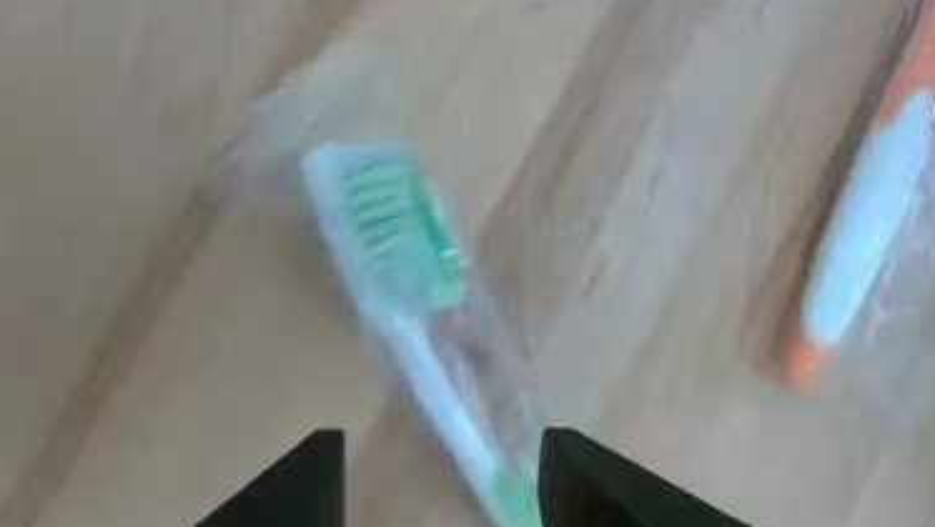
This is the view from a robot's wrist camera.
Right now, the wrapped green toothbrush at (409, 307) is 4 cm from the gripper tips.
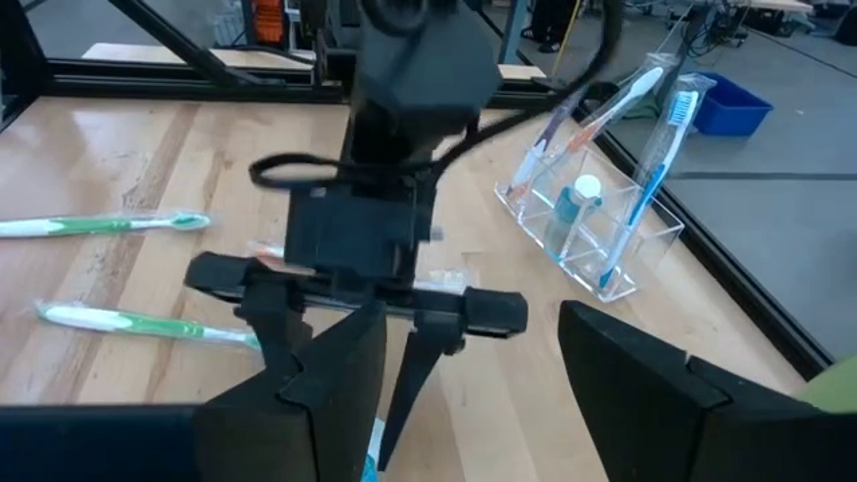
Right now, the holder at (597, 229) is 33 cm from the gripper tips.
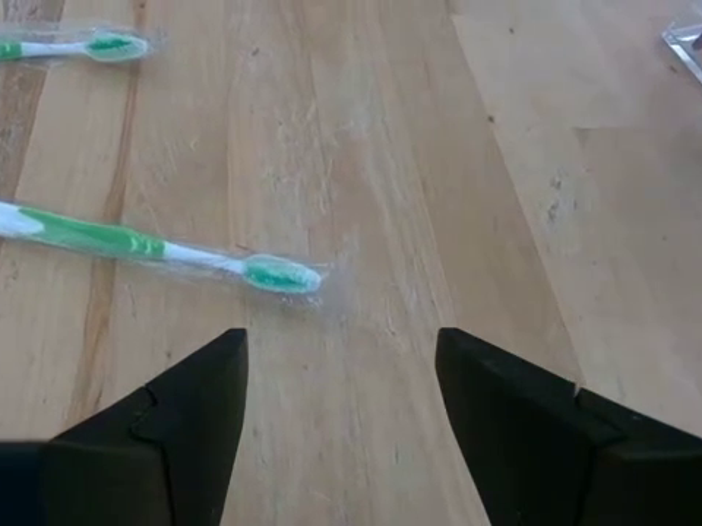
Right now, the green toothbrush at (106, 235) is 13 cm from the gripper tips.
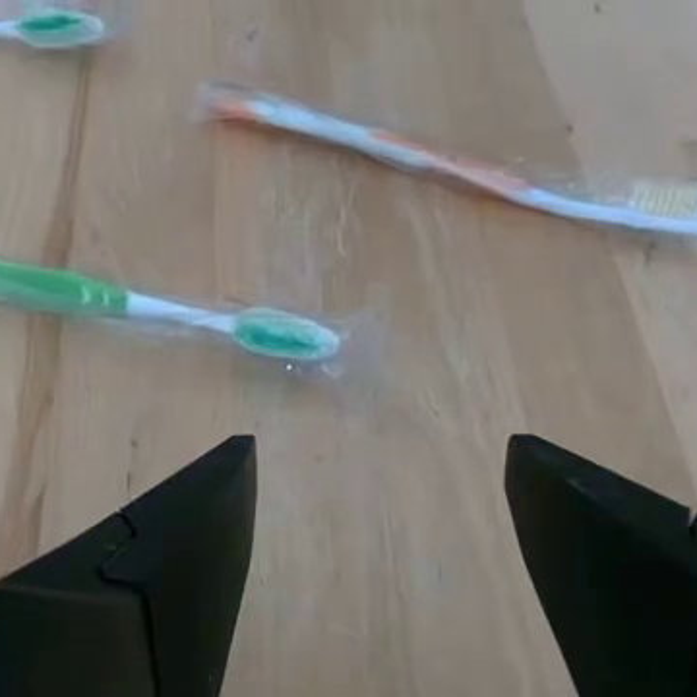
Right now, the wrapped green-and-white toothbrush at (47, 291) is 13 cm from the gripper tips.
